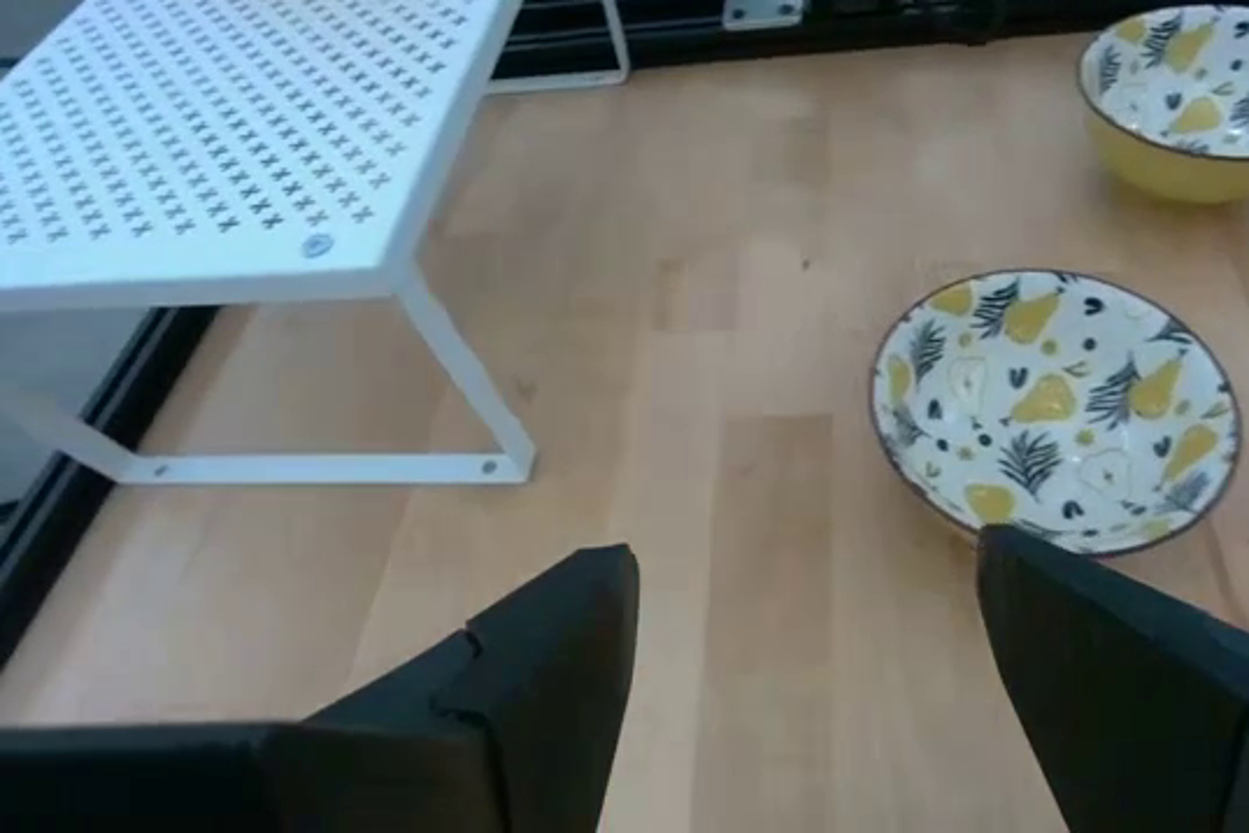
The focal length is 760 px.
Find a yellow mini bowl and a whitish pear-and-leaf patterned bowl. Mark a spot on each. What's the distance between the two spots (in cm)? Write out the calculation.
Yellow mini bowl: pixel (1224, 87), depth ≈ 37.8 cm
Whitish pear-and-leaf patterned bowl: pixel (1054, 406), depth ≈ 30.4 cm
Difference in the image plane ≈ 20.3 cm
Depth difference = 37.8 − 30.4 = 7.4 cm
Distance = √(difference in the image plane² + depth difference²) = √(20.3² + 7.4²) = 21.6 cm
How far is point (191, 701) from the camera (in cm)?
29.6
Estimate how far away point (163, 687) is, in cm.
30.1
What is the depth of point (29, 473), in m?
0.358
